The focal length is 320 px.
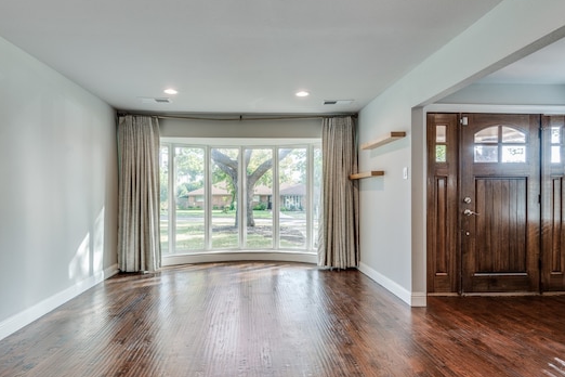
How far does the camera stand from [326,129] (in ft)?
17.5

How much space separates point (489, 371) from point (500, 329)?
886mm

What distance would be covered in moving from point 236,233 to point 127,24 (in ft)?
13.0

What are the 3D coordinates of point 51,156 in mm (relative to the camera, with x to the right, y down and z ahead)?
(-2425, -333, 3275)

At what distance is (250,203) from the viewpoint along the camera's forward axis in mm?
5833

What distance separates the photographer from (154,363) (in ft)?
7.37

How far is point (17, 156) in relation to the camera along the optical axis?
2.79 metres

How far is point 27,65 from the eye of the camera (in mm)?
2939

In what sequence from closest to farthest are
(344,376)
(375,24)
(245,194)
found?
(344,376) → (375,24) → (245,194)

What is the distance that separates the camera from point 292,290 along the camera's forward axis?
4062 millimetres

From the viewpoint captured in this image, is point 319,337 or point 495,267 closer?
point 319,337

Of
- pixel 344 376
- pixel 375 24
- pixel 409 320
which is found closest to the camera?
pixel 344 376

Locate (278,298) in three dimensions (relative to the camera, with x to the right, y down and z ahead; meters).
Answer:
(-0.05, 1.28, 3.74)

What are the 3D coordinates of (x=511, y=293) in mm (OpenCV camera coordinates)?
(2744, 1263, 4050)

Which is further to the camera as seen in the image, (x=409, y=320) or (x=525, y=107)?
(x=525, y=107)

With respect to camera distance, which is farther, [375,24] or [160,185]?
[160,185]

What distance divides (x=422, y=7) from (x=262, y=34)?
3.85 ft

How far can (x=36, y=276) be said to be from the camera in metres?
3.00

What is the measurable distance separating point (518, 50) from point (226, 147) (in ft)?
14.4

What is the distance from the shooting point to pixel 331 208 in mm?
5255

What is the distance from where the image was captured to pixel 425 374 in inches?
87.0

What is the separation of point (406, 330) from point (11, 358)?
10.4 feet

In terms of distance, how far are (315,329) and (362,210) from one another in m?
2.66
